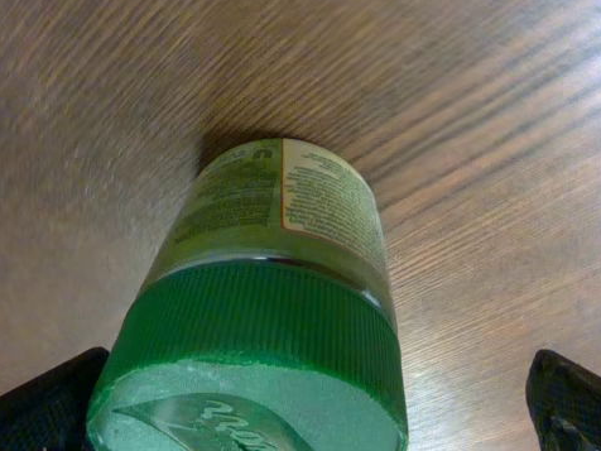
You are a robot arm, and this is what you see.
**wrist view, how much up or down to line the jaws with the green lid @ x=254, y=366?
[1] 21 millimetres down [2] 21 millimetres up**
[2]

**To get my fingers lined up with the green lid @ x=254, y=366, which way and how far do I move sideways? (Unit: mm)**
10 millimetres left

